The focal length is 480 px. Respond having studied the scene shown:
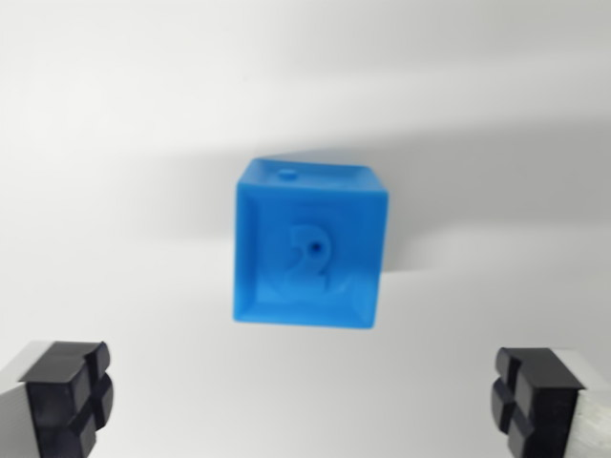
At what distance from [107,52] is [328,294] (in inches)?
5.29

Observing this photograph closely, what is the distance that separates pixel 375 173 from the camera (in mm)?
214

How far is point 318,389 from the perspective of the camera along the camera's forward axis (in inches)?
9.71

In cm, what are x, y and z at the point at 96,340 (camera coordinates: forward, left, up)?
(23.8, 10.6, -5.4)

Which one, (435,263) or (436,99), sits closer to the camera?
(436,99)

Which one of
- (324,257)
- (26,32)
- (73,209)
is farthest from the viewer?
(73,209)

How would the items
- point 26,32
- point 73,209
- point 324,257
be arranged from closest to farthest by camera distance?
point 324,257 → point 26,32 → point 73,209

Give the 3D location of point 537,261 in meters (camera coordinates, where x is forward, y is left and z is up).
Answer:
(0.227, -0.105, -0.015)

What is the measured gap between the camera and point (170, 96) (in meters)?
0.20

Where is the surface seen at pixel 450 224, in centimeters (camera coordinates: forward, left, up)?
(22.1, -6.3, 0.3)

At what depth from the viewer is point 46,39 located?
0.652 ft

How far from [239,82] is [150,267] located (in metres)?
0.10

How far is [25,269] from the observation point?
0.23 meters

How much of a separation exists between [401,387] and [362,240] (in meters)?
0.11

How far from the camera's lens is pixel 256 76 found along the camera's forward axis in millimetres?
203

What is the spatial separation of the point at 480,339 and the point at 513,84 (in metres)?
0.12

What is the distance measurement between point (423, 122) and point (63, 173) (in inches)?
6.26

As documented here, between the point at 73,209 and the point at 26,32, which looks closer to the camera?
the point at 26,32

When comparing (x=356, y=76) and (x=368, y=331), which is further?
(x=368, y=331)

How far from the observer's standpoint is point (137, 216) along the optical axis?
0.22 meters

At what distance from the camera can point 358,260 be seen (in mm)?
172

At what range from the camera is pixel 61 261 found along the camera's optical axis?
226 millimetres

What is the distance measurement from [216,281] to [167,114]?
0.08m
